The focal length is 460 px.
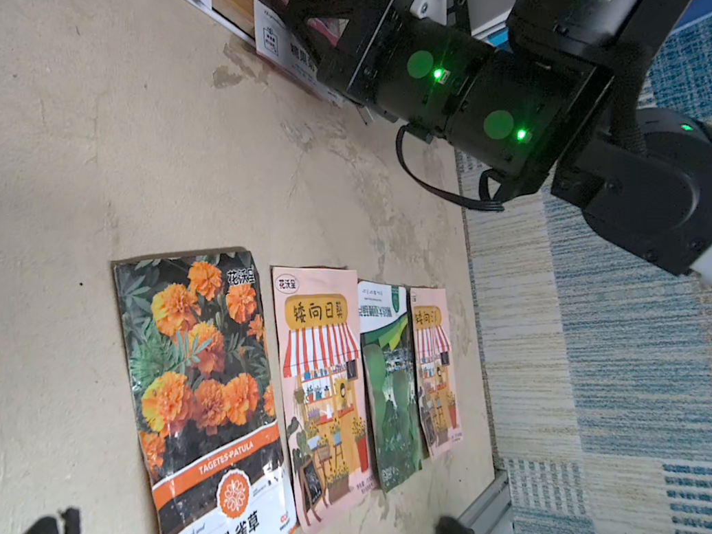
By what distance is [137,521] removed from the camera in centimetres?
19.8

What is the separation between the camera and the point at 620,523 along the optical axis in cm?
70.7

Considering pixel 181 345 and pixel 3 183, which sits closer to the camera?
pixel 3 183

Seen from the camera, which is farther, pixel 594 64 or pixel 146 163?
pixel 594 64

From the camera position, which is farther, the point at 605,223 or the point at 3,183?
the point at 605,223

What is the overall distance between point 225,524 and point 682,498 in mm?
654

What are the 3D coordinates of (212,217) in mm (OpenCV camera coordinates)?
(-91, -29, 276)

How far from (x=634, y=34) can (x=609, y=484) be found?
0.630 m

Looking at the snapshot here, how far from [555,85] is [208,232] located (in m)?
0.210

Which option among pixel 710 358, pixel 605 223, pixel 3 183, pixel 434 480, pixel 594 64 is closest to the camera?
pixel 3 183

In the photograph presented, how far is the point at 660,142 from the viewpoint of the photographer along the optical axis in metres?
0.283

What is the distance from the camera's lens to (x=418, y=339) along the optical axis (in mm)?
531

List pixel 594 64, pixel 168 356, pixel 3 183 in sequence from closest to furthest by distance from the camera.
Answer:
pixel 3 183 → pixel 168 356 → pixel 594 64

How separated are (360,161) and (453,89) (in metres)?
0.183

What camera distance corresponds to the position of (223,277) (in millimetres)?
269

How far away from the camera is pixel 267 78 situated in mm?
353

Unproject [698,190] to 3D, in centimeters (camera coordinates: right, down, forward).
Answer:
(16.6, -3.6, 28.0)

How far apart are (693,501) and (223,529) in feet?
2.161

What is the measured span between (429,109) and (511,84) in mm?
46

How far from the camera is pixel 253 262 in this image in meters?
0.299

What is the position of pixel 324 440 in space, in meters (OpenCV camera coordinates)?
(-0.027, 0.121, 0.344)

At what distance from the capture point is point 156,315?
22.2 cm

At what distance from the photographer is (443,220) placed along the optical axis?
687mm
